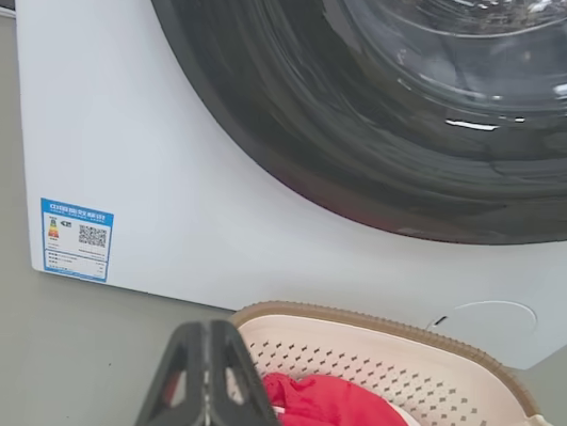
<question>Let me know the depth of the point at (x=196, y=308). A rough figure will do.</question>
<answer>58 centimeters</answer>
<question>I'd like the distance from the camera to the laundry basket at (x=482, y=424). A rough figure will do. Answer N/A if you can't see it.</question>
<answer>52 centimeters</answer>
